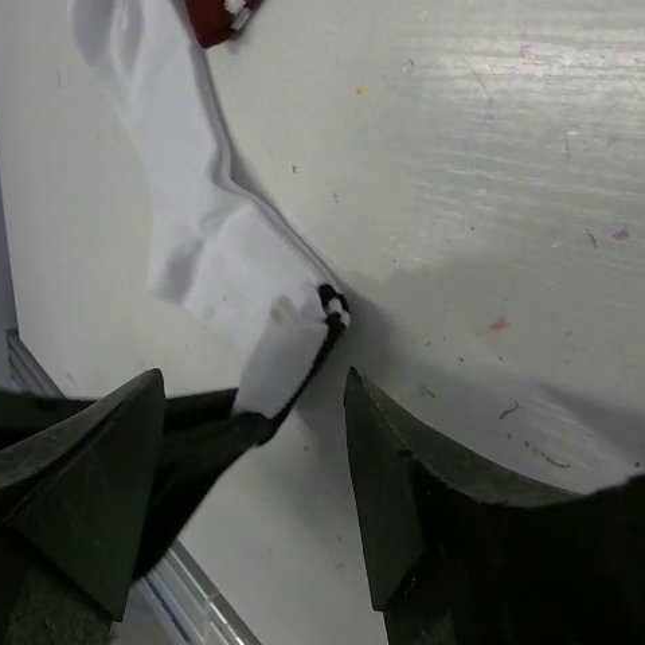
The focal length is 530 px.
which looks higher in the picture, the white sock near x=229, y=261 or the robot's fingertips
the white sock near x=229, y=261

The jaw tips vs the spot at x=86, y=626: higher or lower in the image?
higher

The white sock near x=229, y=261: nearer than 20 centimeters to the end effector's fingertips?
yes

